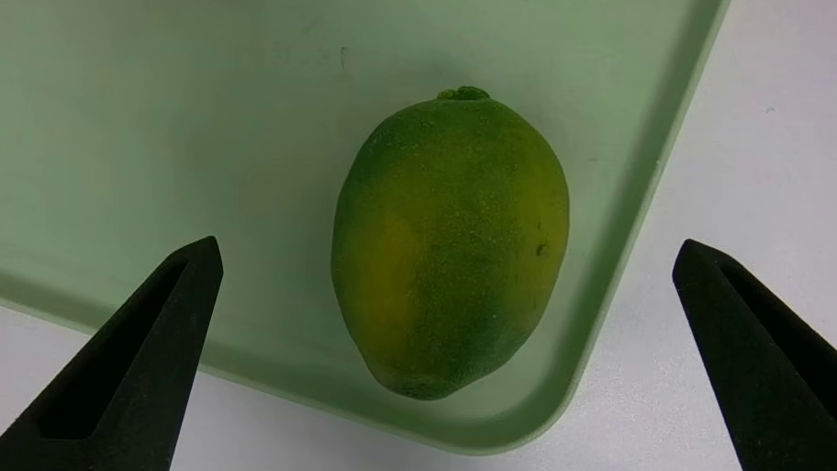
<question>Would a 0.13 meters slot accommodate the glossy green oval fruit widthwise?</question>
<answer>yes</answer>
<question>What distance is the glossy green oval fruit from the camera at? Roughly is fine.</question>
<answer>~0.14 meters</answer>
